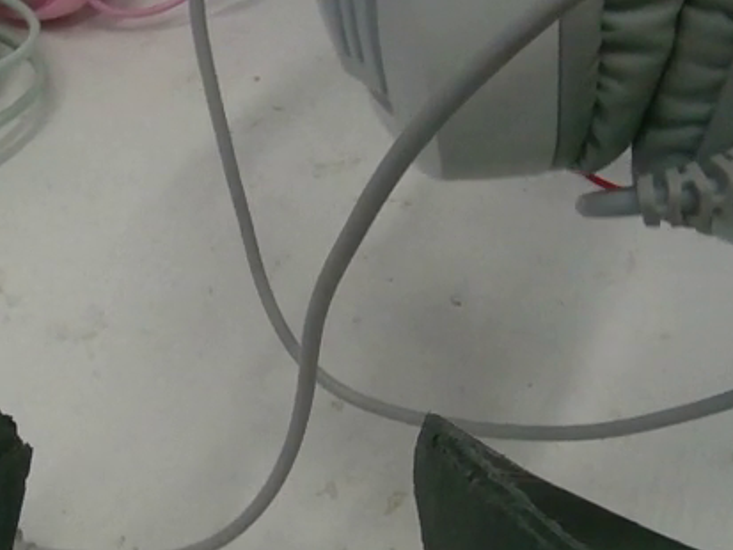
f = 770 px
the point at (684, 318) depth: 35.7 cm
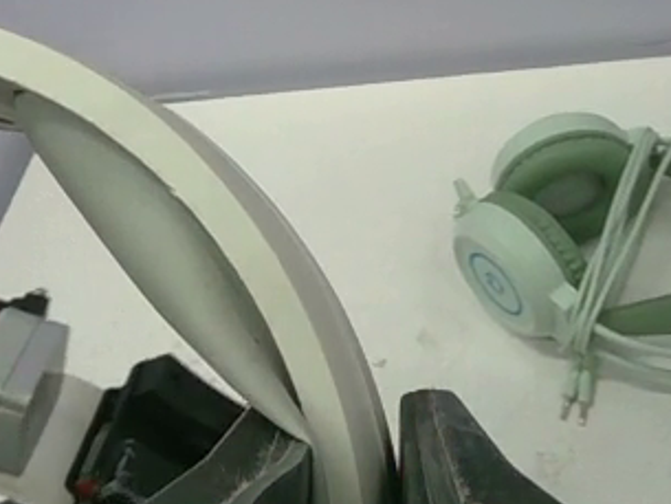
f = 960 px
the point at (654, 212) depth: 67.6 cm
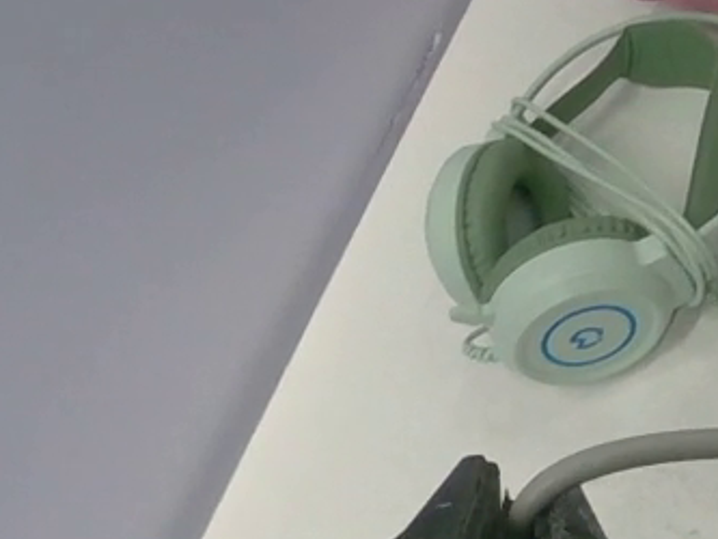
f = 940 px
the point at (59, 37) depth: 52.7 cm
